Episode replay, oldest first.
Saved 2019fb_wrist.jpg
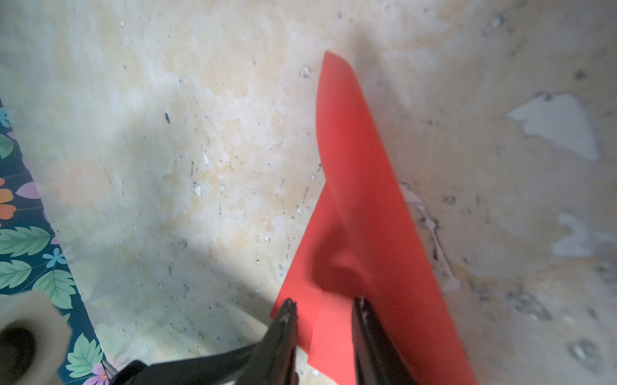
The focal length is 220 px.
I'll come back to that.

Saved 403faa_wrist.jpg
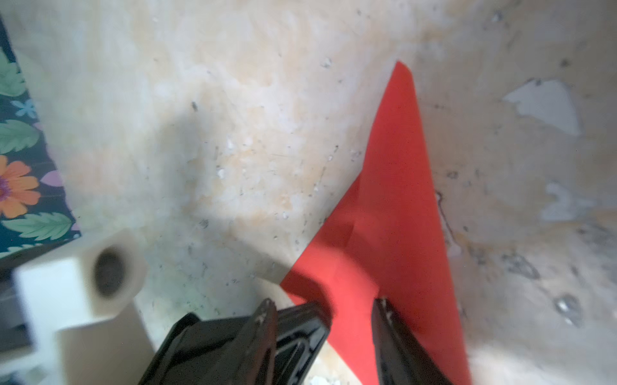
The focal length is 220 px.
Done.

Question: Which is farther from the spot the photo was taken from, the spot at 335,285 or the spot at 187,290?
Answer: I'd go with the spot at 187,290.

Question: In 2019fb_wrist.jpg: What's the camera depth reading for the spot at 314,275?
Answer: It's about 105 millimetres away.

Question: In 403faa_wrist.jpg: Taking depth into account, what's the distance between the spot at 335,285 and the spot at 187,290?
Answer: Just about 190 millimetres.

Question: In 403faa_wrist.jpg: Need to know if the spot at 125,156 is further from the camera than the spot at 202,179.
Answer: Yes

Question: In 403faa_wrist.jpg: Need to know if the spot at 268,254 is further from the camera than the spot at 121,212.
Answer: No

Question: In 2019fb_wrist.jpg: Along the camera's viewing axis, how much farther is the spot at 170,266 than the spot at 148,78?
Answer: 48 millimetres farther.

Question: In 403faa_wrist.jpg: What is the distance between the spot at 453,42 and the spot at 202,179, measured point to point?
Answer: Best guess: 169 millimetres.

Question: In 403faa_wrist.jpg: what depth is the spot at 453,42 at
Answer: 73 millimetres or so.

